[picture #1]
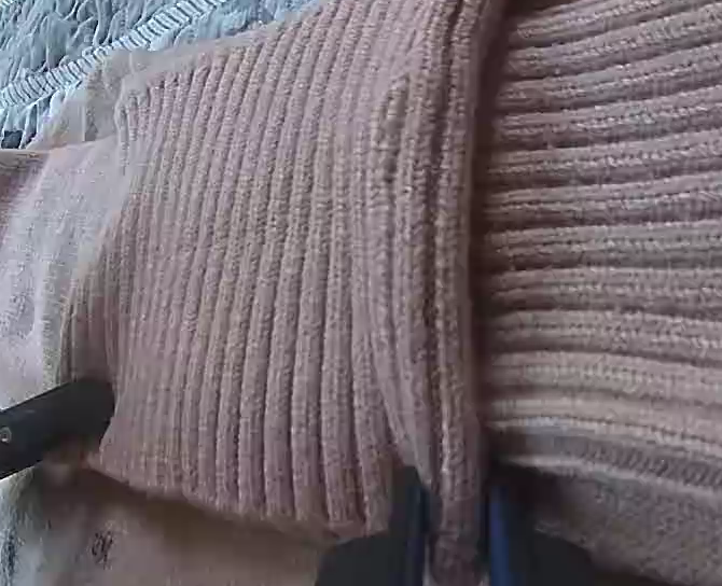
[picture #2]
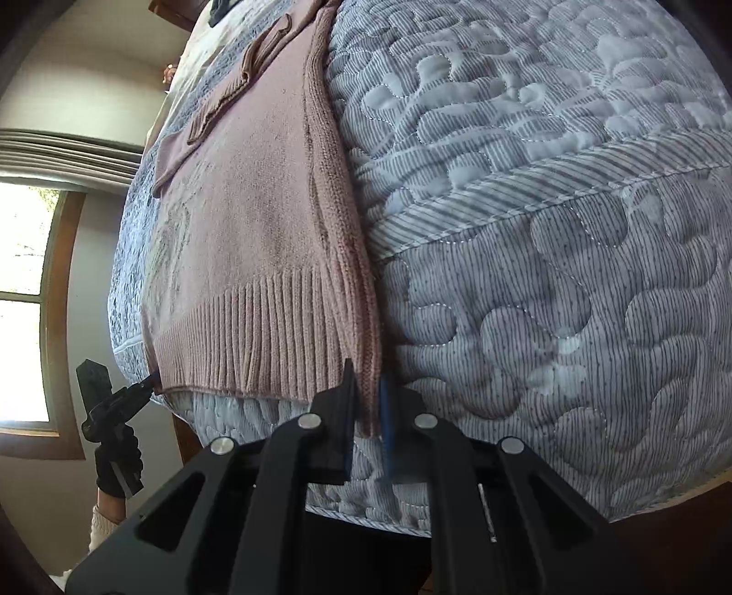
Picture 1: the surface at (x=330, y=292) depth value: 132 mm
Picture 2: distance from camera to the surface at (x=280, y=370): 154 mm
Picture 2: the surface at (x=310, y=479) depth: 64 mm
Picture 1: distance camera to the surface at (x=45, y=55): 385 mm
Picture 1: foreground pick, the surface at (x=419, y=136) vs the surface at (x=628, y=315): the surface at (x=628, y=315)
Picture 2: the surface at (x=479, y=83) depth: 87 mm
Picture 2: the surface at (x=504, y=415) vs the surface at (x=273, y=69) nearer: the surface at (x=504, y=415)
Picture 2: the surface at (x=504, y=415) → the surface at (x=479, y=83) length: 134 mm
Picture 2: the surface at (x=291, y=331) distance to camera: 146 mm
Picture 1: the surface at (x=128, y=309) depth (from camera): 197 mm
